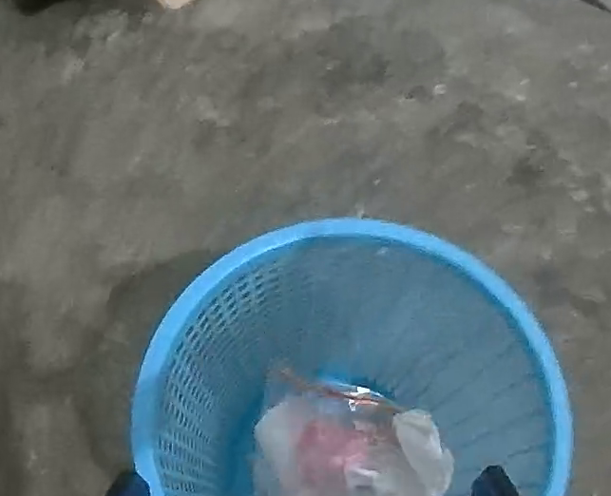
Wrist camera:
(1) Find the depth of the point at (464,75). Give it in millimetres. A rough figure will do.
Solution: 758mm
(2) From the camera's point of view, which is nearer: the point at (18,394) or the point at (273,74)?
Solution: The point at (18,394)
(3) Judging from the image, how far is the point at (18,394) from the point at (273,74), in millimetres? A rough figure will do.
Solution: 487mm
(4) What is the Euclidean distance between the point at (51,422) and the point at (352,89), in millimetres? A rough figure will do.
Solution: 522mm
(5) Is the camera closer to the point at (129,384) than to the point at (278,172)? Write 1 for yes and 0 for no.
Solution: 1
